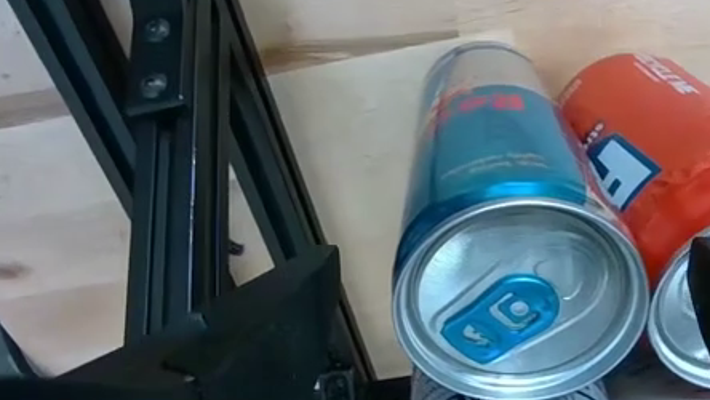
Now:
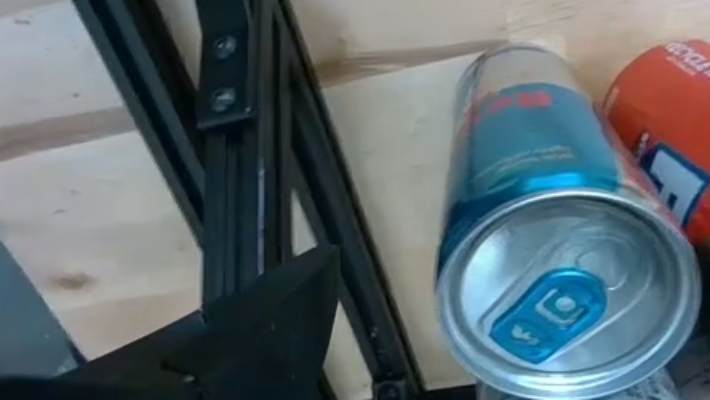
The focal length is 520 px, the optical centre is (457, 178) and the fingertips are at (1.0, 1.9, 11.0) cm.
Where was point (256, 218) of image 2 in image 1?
[188, 206]
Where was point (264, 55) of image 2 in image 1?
[201, 40]
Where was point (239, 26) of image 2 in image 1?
[172, 9]
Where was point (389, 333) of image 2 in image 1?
[336, 323]
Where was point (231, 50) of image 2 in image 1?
[164, 34]
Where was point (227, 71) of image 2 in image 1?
[159, 56]
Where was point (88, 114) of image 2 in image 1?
[19, 95]
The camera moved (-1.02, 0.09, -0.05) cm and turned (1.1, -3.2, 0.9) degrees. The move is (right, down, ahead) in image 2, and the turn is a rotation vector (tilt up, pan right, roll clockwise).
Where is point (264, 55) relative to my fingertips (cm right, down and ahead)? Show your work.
In image 1: (201, 40)
Lens distortion: small
Corrected for the turn = (201, 40) rotated by (-1.1, 3.2, -0.9) degrees = (235, 58)
Parallax in x = 235 - 264 = -29 px
Pixels from centre = 235 - 457 = -222 px
Depth = (focal length * move right - pixels from centre * move ahead) / parallax = (520 * (-1.02) - (-222) * (-0.05)) / (-29) = (-530.4 - 11.1) / (-29) = -541.5 / (-29) = 18.7 cm
Right of the camera = (x - centre x) * depth / focal length = (264 - 457) * 18.7 / 520 = -6.9 cm
Down from the camera = (y - centre y) * depth / focal length = (55 - 178) * 18.7 / 520 = -4.4 cm
From the fingertips = (right, down, depth) - fingertips = (-6.9, -4.4, 18.7) - (1.0, 1.9, 11.0) = (-7.9, -6.3, 7.7) cm
If I closed now, would that point be between the fingertips? no
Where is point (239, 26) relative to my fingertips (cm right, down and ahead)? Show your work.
In image 1: (172, 9)
Lens distortion: small
Corrected for the turn = (172, 9) rotated by (-1.1, 3.2, -0.9) degrees = (208, 29)
Parallax in x = 208 - 239 = -31 px
Pixels from centre = 208 - 457 = -249 px
Depth = (focal length * move right - pixels from centre * move ahead) / parallax = (520 * (-1.02) - (-249) * (-0.05)) / (-31) = (-530.4 - 12.45) / (-31) = -542.85 / (-31) = 17.5 cm
Right of the camera = (x - centre x) * depth / focal length = (239 - 457) * 17.5 / 520 = -7.3 cm
Down from the camera = (y - centre y) * depth / focal length = (26 - 178) * 17.5 / 520 = -5.1 cm
From the fingertips = (right, down, depth) - fingertips = (-7.3, -5.1, 17.5) - (1.0, 1.9, 11.0) = (-8.3, -7.0, 6.5) cm
If I closed now, would that point be between the fingertips? no
